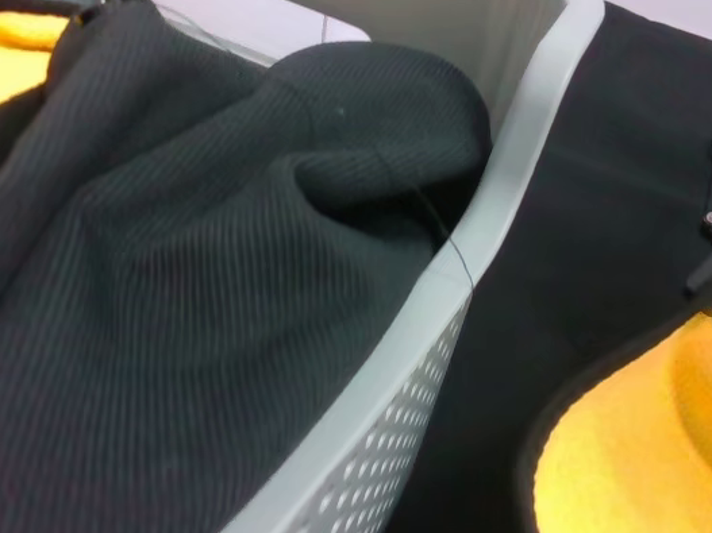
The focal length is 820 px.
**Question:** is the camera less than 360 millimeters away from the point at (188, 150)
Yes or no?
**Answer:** yes

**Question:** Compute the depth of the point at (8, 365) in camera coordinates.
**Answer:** 103 millimeters

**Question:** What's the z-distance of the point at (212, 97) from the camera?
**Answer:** 155 millimeters

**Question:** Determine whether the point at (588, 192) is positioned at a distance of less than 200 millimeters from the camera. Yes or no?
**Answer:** no

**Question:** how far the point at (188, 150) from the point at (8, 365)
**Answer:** 55 millimeters

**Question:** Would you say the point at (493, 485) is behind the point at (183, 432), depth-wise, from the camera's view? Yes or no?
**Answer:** yes

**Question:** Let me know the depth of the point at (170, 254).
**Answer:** 132 millimeters

